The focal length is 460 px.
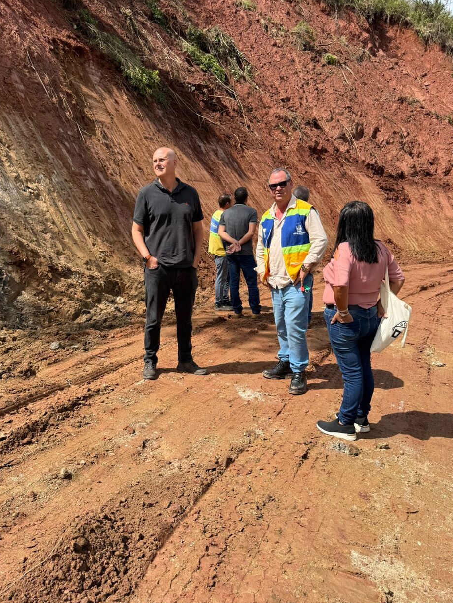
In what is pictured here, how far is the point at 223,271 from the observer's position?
7.91m

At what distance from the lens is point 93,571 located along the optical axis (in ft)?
8.04

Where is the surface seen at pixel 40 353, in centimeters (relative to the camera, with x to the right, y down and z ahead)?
(-217, 60, 536)

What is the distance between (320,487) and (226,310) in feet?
15.9

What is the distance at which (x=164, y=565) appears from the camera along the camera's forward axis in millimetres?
2539

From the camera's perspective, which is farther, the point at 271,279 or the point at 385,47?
the point at 385,47

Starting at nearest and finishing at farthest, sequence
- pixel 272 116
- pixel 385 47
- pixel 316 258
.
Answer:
pixel 316 258
pixel 272 116
pixel 385 47

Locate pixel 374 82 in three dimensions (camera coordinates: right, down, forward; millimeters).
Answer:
(6269, -9294, 19588)

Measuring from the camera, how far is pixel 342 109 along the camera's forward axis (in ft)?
57.6

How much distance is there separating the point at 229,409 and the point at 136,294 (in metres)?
3.73

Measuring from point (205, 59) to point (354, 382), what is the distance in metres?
14.3

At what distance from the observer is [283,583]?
96.2 inches

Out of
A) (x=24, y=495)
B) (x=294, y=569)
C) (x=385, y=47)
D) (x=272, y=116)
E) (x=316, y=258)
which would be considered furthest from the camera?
(x=385, y=47)

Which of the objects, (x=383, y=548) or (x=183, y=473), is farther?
(x=183, y=473)

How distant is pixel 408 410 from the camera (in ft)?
14.8

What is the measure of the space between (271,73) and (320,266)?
30.0ft

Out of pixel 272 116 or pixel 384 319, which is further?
pixel 272 116

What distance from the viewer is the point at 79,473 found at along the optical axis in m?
3.27

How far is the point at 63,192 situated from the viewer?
26.8 feet

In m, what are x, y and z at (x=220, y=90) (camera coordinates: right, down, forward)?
(-0.19, -6.78, 14.78)

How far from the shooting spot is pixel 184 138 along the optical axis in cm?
1227

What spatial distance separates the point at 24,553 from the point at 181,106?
12.5 m

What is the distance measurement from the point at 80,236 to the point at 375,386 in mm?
5354
